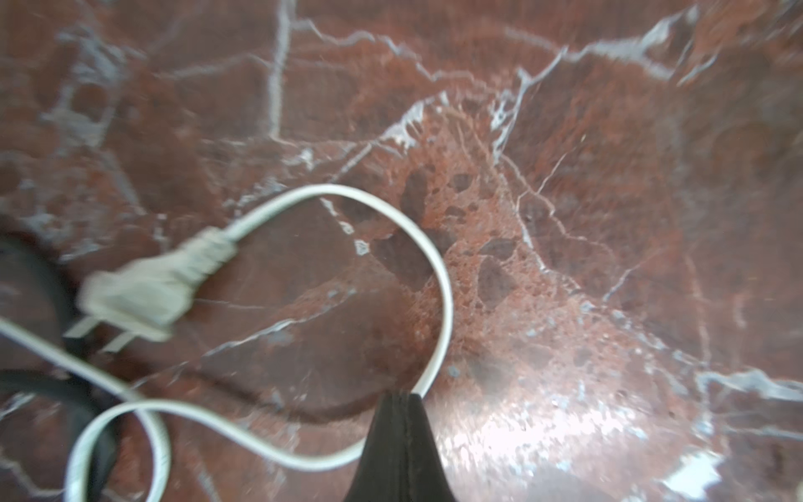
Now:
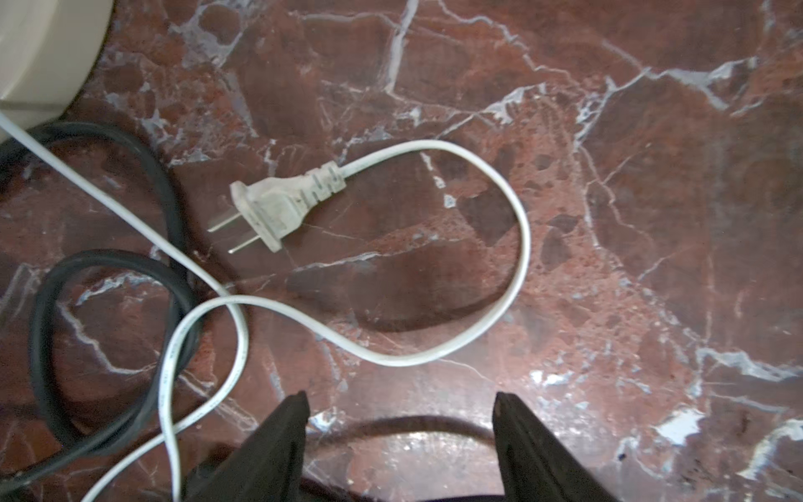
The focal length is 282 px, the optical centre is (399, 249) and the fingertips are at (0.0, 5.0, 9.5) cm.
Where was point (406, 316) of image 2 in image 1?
[337, 387]
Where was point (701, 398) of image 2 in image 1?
[714, 436]
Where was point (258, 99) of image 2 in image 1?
[139, 174]
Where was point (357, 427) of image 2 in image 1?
out of view
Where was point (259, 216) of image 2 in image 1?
[124, 312]
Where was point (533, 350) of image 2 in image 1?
[491, 406]
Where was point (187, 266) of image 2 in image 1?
[82, 373]
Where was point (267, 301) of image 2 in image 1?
[169, 403]
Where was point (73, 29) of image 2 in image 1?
out of view
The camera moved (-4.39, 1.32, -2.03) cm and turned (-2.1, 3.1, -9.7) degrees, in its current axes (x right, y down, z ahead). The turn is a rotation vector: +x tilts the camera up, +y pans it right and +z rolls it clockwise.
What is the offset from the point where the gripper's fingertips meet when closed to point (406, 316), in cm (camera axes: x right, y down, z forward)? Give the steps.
Same point in image 1: (337, 387)
Lens distortion: small
With the camera's turn undone = (337, 387) rotated by (2.1, -3.1, 9.7) degrees = (300, 363)
Shift in x = 300 − 406 = -106 px
Pixels from centre = 300 − 399 = -99 px
Depth = (focal length × move right − pixels from centre × move ahead) ÷ shift = (282 × (-4.39) − (-99) × (-2.03)) ÷ (-106) = (-1237.98 − 200.97) ÷ (-106) = -1438.95 ÷ (-106) = 13.6 cm
Right of the camera ≈ 0.3 cm
Down from the camera ≈ 3.0 cm
From the fingertips = (right, down, depth) − fingertips = (0.3, 3.0, 13.6) − (0.0, 5.0, 9.5) = (0.3, -2.0, 4.1) cm
Would the fingertips close on that exact spot? no
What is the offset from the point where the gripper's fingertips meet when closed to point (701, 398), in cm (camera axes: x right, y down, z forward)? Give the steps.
Same point in image 1: (714, 436)
Lens distortion: small
With the camera's turn undone = (714, 436) rotated by (2.1, -3.1, 9.7) degrees = (643, 457)
Shift in y = 457 − 398 = 59 px
Pixels from centre = 457 − 249 = 208 px
Depth = (focal length × move down − pixels from centre × move ahead) ÷ shift = (282 × 1.32 − 208 × (-2.03)) ÷ 59 = (372.24 − (-422.24)) ÷ 59 = 794.48 ÷ 59 = 13.5 cm
Right of the camera ≈ 14.5 cm
Down from the camera ≈ 6.7 cm
From the fingertips = (right, down, depth) − fingertips = (14.5, 6.7, 13.5) − (0.0, 5.0, 9.5) = (14.5, 1.7, 4.0) cm
Would the fingertips close on that exact spot? no
